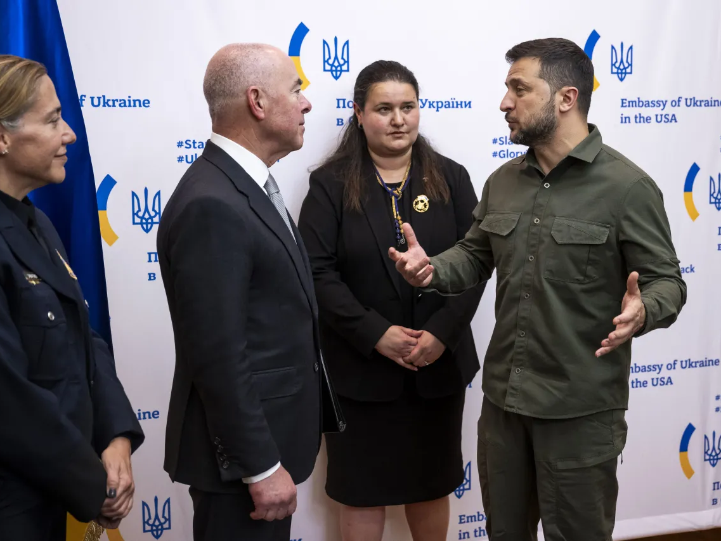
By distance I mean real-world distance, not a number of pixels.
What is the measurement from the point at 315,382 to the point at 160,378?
1203 millimetres

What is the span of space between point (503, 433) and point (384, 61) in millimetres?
1315

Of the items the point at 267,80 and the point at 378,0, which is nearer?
the point at 267,80

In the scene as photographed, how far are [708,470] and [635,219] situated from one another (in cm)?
203

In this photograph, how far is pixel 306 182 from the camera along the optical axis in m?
2.77

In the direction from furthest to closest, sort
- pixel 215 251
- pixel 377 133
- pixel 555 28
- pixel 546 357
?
pixel 555 28
pixel 377 133
pixel 546 357
pixel 215 251

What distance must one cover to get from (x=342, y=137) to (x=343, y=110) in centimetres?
19

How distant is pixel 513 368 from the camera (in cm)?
193

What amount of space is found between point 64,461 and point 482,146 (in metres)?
2.11

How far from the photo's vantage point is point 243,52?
167 cm

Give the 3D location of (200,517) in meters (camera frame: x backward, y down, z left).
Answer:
(-1.64, 0.56, 0.37)

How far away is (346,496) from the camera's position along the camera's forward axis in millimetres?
2510

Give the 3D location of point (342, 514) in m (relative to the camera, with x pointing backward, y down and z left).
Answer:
(-2.59, 0.88, 0.07)

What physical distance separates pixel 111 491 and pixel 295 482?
16.0 inches

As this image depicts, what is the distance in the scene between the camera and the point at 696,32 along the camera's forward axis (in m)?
3.07

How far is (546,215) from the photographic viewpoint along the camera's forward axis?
6.24 ft

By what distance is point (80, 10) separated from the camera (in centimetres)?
250

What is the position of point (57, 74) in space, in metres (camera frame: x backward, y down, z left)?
(-1.90, -0.52, 0.80)

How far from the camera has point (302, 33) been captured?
2695 millimetres

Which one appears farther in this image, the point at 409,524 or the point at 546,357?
the point at 409,524

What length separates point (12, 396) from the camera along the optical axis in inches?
50.2

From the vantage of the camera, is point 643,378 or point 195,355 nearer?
point 195,355

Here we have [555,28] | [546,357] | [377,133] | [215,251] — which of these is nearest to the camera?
[215,251]
